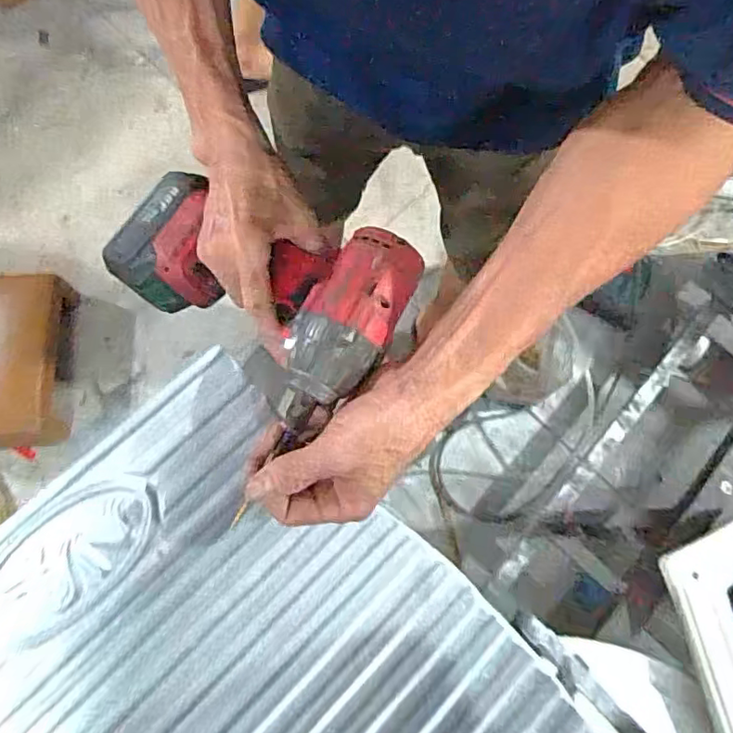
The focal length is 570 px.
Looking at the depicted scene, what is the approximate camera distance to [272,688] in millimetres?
455

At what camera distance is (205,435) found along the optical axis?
1.380 feet

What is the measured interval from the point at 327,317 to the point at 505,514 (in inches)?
39.76

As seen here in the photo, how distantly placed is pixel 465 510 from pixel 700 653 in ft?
2.156

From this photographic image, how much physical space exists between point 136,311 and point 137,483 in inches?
43.60

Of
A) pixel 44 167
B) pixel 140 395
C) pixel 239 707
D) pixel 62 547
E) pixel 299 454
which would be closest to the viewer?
pixel 299 454

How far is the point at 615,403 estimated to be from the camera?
1.259 metres

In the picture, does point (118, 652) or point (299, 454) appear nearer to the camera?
point (299, 454)

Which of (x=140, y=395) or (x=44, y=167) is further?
(x=44, y=167)

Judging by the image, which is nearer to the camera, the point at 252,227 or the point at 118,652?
the point at 252,227

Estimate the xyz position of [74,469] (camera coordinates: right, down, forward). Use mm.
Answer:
(-196, 64, 388)

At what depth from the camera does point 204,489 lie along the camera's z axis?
430mm

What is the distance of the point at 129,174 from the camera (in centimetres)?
145.8

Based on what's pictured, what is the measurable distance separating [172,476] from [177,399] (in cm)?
5.5

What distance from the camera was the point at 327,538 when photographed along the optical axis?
0.467m

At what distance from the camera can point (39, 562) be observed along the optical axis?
0.392m

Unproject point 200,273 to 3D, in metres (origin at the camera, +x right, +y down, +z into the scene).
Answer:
(-0.133, -0.077, 0.440)

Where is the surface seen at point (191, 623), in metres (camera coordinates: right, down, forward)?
(-0.128, 0.178, 0.441)

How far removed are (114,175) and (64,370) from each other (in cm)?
55.1

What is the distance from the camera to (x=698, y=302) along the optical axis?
50.97 inches

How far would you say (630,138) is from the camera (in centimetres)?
31.1

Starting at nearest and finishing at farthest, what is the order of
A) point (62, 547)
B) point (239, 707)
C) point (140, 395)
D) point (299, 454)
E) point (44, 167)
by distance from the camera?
point (299, 454)
point (62, 547)
point (239, 707)
point (140, 395)
point (44, 167)

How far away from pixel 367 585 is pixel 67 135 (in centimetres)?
151.7
